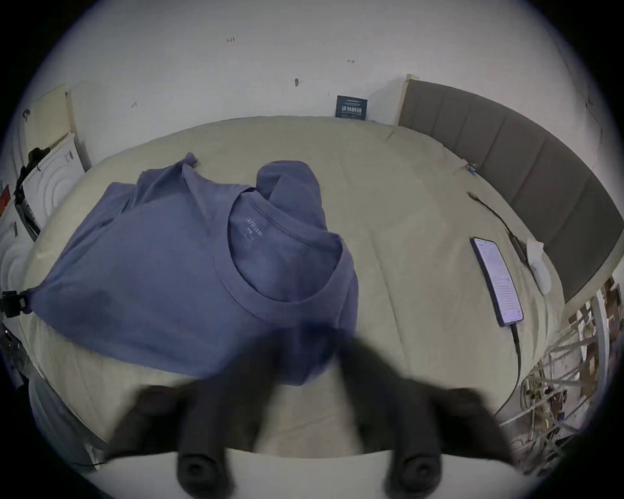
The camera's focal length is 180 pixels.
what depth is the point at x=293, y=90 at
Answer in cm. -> 72.0cm or so.
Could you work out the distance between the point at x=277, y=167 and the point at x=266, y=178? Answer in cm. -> Straight line: 2.1cm.
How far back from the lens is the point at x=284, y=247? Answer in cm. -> 15.8cm or so.
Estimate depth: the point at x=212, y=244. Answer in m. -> Around 0.160m.
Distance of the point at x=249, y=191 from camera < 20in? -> Yes
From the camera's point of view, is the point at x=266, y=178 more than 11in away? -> No
